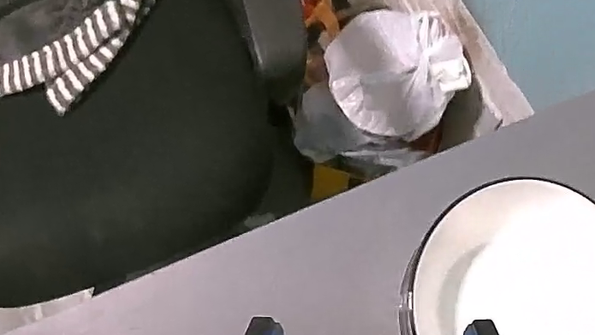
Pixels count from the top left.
Before the grasp: does the white bag at (398, 68) fit within a 10 inches grip aperture? Reply YES or NO.
Answer: YES
How far does the camera sit from the white bag at (398, 68)? (in inches) Digits only.
Answer: 27.6
